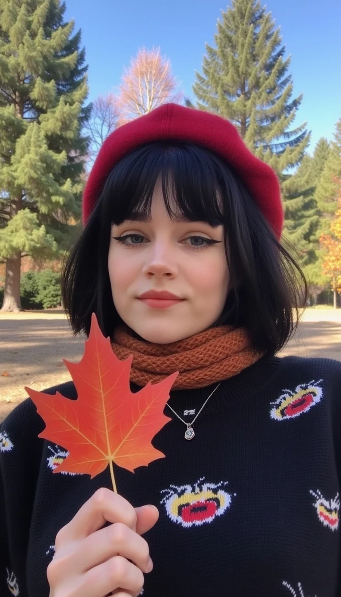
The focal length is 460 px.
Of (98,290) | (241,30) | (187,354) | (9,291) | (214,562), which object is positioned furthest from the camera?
(241,30)

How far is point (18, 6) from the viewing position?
718 inches

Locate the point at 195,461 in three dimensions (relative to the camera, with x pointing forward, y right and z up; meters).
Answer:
(1.16, 0.06, -0.41)

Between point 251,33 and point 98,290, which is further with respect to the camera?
point 251,33

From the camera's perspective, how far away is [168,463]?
117cm

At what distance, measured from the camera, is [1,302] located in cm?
2143

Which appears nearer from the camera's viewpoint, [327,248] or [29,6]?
[29,6]

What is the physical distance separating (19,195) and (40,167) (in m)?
1.82

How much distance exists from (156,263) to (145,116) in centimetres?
55

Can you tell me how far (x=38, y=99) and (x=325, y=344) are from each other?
1530 cm

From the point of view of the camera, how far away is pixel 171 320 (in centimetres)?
122

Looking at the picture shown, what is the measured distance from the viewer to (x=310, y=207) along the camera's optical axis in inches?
1168

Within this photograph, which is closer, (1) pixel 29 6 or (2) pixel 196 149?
(2) pixel 196 149

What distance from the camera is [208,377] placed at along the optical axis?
1.26m

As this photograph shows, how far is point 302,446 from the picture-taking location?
1137mm

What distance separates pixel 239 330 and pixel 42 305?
21969 millimetres

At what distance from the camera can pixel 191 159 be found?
1.31 meters

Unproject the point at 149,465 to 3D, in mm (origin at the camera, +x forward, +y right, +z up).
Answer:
(1177, -54, -428)

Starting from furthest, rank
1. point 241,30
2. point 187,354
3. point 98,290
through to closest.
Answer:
point 241,30
point 98,290
point 187,354

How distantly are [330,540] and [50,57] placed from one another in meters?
20.9

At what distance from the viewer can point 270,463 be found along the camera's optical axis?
113cm

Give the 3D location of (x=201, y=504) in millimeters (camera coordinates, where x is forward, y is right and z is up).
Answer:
(1074, 73, -481)

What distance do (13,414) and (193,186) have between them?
2.78 ft
